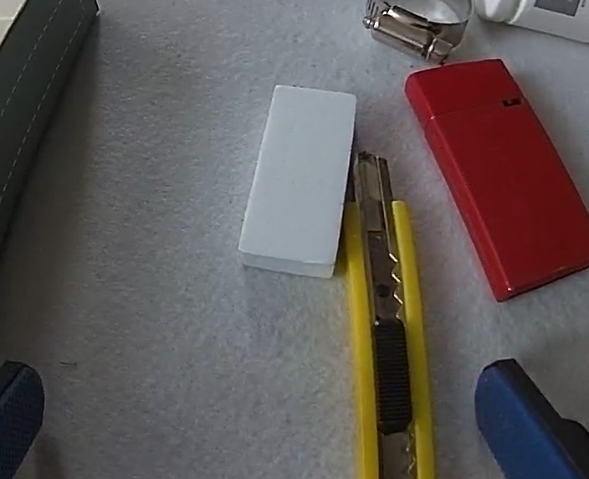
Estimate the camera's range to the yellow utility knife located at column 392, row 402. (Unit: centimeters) It's roughly 11.0 centimeters from the lens.
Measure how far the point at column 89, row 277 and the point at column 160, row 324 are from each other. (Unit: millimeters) About 23 millimeters.
